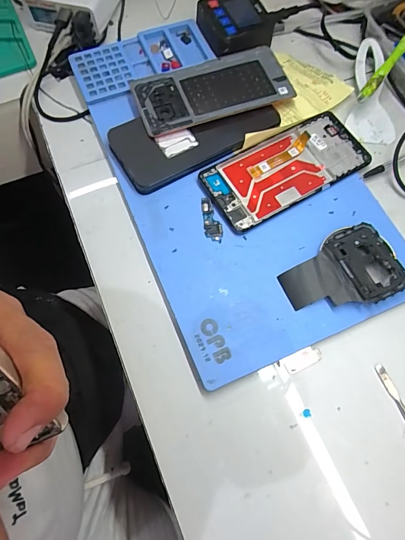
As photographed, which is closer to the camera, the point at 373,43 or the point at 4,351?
the point at 4,351

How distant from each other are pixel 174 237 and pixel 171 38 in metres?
0.25

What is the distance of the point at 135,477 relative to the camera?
46.5cm

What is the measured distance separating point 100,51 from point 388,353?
0.42 meters

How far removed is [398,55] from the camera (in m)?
0.38

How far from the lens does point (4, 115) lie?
0.40m

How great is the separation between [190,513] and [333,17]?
0.55 metres

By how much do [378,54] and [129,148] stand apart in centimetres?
31.1

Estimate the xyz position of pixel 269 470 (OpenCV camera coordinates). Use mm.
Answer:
(50, 150, 269)

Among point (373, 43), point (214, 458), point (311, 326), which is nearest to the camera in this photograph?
point (214, 458)

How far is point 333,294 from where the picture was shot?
11.91 inches

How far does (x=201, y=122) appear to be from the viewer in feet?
1.17

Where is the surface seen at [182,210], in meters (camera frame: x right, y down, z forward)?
(-0.019, -0.056, 0.337)

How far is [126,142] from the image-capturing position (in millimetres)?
348

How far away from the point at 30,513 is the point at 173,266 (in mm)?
216

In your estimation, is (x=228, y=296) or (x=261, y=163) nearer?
(x=228, y=296)

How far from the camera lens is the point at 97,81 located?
38.4cm

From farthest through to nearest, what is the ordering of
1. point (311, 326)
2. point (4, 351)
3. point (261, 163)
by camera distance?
1. point (261, 163)
2. point (311, 326)
3. point (4, 351)

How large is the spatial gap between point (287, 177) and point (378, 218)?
9.5 cm

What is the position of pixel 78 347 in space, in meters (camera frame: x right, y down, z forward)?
(-0.131, 0.081, 0.378)

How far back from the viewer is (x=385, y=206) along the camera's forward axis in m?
0.36

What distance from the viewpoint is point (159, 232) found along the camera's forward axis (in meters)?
0.33
